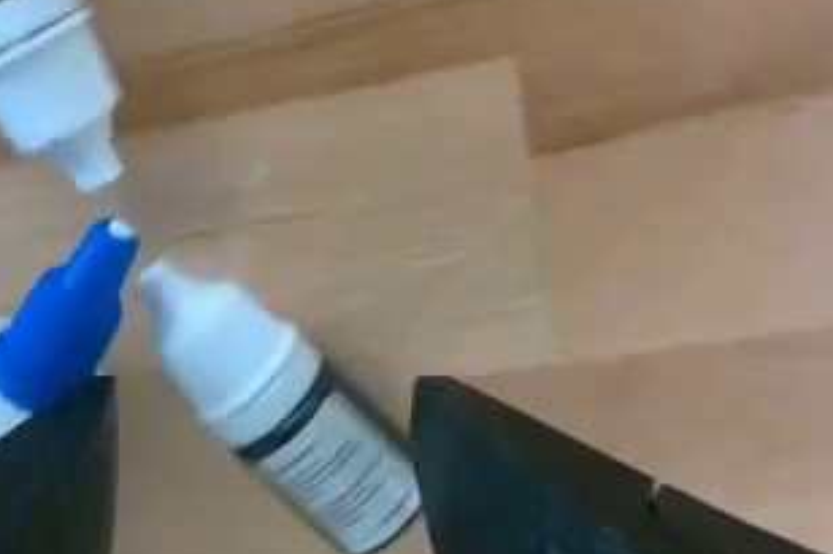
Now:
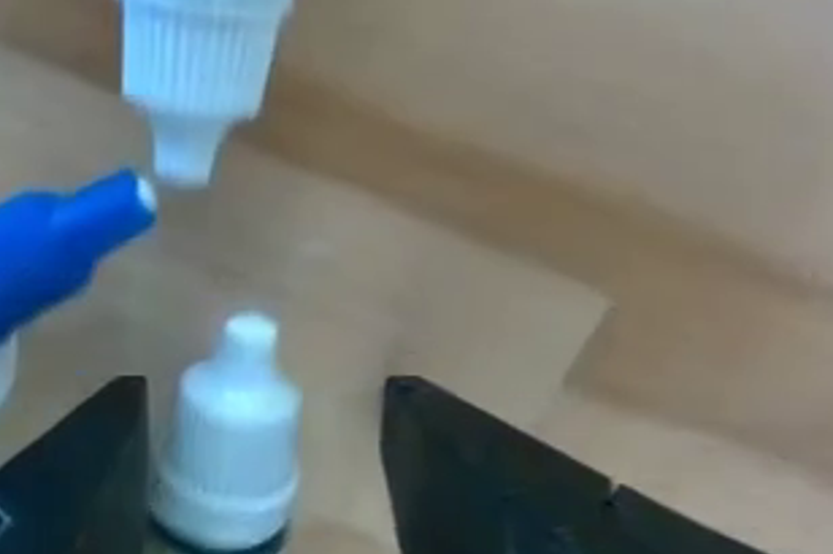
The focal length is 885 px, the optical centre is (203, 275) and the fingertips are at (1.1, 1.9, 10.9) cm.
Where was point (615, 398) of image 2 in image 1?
[589, 135]
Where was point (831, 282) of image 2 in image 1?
out of view
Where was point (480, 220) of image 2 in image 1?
[366, 68]
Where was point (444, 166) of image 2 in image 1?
[309, 47]
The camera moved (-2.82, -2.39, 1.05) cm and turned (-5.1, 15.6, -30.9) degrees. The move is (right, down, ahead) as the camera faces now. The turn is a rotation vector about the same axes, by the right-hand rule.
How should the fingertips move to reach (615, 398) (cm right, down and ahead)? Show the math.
Same point in image 1: (589, 135)
Lens distortion: small
Corrected for the turn = (589, 135) rotated by (5.1, -15.6, 30.9) degrees = (374, 214)
Parallax in x = 374 - 615 = -241 px
Pixels from centre = 374 - 203 = 171 px
Depth = (focal length × move right - pixels from centre × move ahead) / parallax = (885 × (-2.82) - 171 × 1.05) / (-241) = (-2495.7 - 179.55) / (-241) = -2675.25 / (-241) = 11.1 cm
Right of the camera = (x - centre x) × depth / focal length = (615 - 203) × 11.1 / 885 = 5.2 cm
Down from the camera = (y - centre y) × depth / focal length = (398 - 275) × 11.1 / 885 = 1.5 cm
From the fingertips = (right, down, depth) - fingertips = (5.2, 1.5, 11.1) - (1.1, 1.9, 10.9) = (4.1, -0.4, 0.2) cm
If I closed now, would that point be between the fingertips? maybe
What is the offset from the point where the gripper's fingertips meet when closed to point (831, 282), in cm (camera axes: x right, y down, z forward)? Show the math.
Same point in image 1: out of view, so can't triangulate
Depth by eye ≈ 10.2 cm
Right of the camera = (x - centre x) × depth / focal length = (831 - 203) × 10.2 / 885 = 7.2 cm
Down from the camera = (y - centre y) × depth / focal length = (282 - 275) × 10.2 / 885 = 0.1 cm
From the fingertips = (right, down, depth) - fingertips = (7.2, 0.1, 10.2) - (1.1, 1.9, 10.9) = (6.1, -1.8, -0.7) cm
If I closed now, would that point be between the fingertips? no
